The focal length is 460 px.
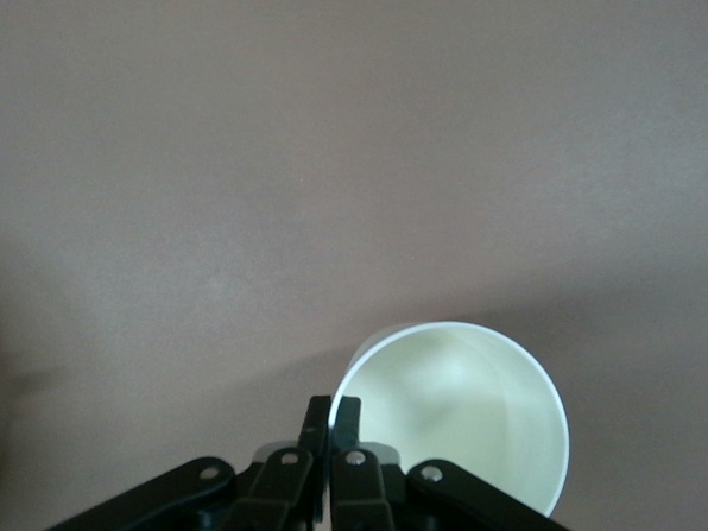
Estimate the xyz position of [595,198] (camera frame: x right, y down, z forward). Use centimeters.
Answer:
(14.7, -4.1, 27.6)

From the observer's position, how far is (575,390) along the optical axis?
268 mm

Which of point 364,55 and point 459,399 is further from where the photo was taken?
point 364,55

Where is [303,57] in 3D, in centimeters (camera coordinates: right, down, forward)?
(-3.1, -13.0, 28.7)

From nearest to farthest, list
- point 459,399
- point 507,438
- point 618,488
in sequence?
point 507,438 < point 459,399 < point 618,488

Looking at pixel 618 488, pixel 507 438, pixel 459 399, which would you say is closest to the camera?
pixel 507 438

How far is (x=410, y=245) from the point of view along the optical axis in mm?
277

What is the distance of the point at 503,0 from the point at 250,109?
173 millimetres

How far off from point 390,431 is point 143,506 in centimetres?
13.1

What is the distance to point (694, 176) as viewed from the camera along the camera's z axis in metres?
0.28

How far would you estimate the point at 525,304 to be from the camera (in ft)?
0.90

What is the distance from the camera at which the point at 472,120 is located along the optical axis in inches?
11.08

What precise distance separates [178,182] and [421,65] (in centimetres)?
16.6

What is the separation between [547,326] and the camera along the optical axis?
10.70 inches

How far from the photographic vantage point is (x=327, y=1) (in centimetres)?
28.9

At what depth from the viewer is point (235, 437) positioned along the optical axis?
0.27 m

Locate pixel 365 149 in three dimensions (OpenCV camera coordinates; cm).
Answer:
(0.7, -7.1, 28.2)

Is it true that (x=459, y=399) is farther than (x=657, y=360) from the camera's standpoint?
No

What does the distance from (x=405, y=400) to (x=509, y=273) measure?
0.360ft

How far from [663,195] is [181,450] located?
12.93 inches

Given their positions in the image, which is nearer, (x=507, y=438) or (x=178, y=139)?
(x=507, y=438)

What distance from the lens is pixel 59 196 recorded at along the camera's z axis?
0.28 m

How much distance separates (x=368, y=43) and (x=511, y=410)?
23.0 cm
